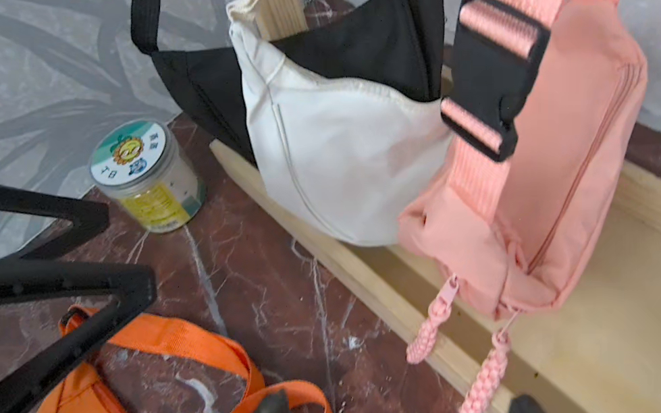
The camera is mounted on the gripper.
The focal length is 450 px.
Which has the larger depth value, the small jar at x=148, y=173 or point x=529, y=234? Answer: It's the small jar at x=148, y=173.
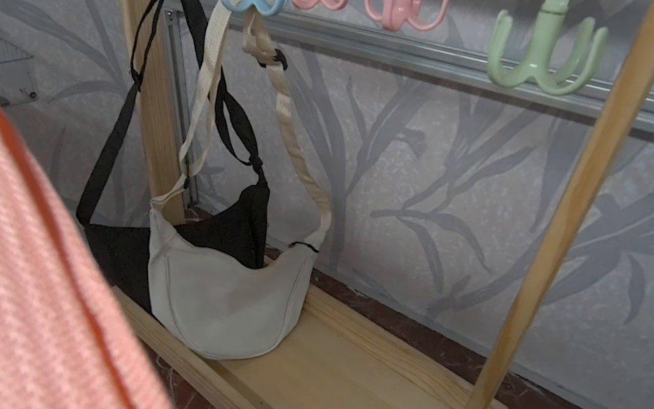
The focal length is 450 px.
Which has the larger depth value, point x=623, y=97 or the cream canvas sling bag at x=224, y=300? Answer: It's the cream canvas sling bag at x=224, y=300.
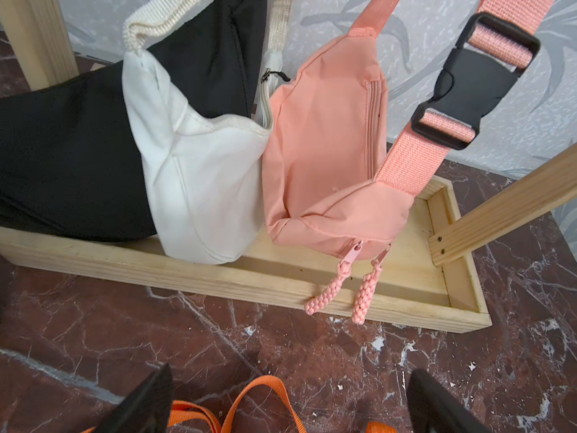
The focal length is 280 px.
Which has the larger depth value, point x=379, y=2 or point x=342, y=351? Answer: It's point x=342, y=351.
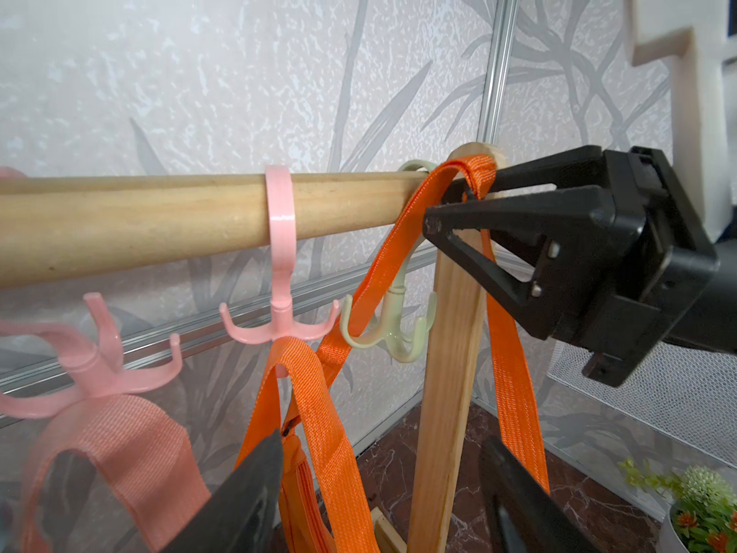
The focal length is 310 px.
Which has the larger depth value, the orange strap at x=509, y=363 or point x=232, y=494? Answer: It's the orange strap at x=509, y=363.
